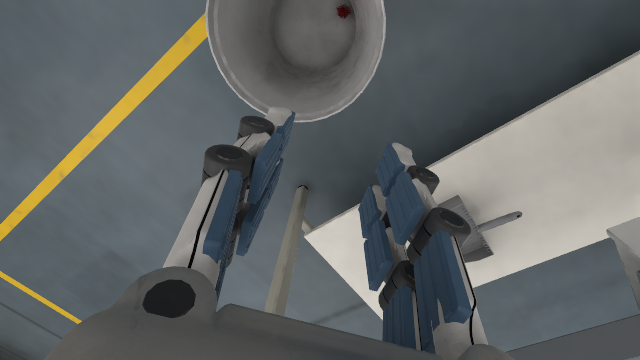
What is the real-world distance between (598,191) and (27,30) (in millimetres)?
1882

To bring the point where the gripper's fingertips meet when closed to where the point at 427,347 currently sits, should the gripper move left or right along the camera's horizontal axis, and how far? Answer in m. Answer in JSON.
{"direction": "right", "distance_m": 0.024}

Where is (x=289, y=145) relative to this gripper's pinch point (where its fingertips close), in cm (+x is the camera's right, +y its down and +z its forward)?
(-12.0, -13.1, 94.7)

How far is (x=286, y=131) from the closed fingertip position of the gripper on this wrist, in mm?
34

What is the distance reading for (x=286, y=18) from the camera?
88.5 cm

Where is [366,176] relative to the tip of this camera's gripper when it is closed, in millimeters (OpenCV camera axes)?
(179, -14, 989)

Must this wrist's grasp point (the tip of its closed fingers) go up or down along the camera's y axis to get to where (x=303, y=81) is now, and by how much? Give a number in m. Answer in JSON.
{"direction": "up", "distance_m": 0.289}

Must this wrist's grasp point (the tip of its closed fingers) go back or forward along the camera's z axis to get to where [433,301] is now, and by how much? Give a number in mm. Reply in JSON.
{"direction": "back", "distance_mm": 70}

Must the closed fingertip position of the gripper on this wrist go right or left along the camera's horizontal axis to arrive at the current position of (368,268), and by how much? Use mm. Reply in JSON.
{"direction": "right", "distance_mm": 18}

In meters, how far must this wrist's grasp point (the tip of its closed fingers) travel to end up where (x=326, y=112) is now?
0.50

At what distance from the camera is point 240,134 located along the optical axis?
0.12 metres

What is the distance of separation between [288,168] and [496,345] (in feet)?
5.01

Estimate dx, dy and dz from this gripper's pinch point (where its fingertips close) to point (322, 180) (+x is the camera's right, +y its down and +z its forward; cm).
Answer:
(0.6, 0.1, 101.2)

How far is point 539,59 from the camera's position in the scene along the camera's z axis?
2.939 feet

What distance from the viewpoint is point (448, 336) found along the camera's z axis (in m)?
0.07

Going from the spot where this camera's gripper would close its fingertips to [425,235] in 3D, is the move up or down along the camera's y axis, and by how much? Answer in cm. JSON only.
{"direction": "down", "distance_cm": 1.9}

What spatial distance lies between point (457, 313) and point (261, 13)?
2.864 ft

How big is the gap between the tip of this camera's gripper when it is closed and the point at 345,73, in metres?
0.68

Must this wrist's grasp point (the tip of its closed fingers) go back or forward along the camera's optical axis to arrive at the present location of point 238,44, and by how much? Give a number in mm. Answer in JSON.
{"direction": "forward", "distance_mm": 506}

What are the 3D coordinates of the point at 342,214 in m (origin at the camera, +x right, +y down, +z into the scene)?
(0.076, 0.117, 0.983)
